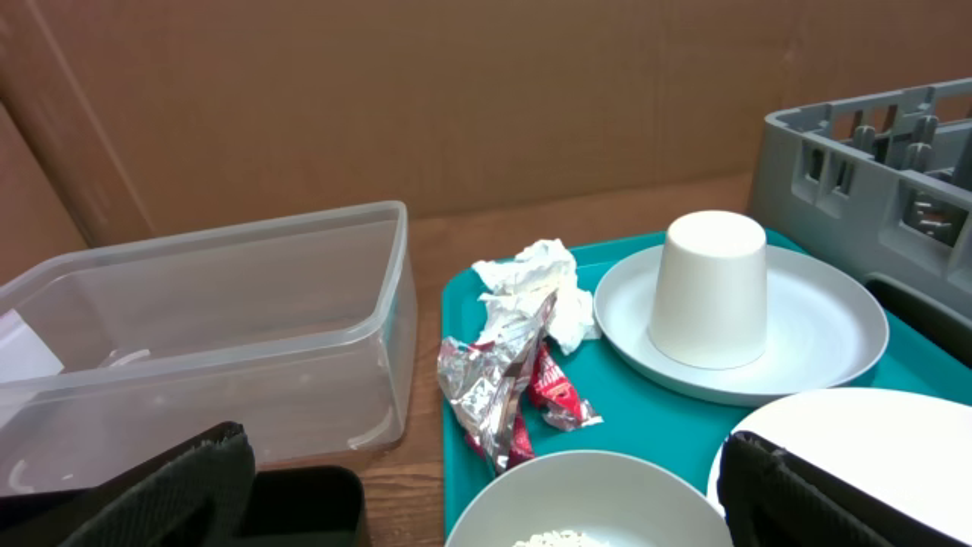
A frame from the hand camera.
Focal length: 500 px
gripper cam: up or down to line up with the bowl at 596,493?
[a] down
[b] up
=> [a]
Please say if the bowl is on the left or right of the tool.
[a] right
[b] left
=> [a]
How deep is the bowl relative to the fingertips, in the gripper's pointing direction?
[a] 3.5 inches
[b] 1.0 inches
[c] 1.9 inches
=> [a]
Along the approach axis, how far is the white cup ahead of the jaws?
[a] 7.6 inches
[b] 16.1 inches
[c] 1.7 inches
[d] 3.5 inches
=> [a]
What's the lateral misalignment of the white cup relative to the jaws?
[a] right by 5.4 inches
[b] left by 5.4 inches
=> [a]
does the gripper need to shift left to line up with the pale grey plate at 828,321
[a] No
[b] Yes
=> [a]
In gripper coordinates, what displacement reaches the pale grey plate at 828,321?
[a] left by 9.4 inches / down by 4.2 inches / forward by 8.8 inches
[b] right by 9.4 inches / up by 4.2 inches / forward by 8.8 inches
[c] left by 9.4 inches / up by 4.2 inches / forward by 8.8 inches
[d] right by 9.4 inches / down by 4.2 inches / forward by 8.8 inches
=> [d]
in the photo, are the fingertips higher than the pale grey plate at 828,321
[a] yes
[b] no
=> [b]
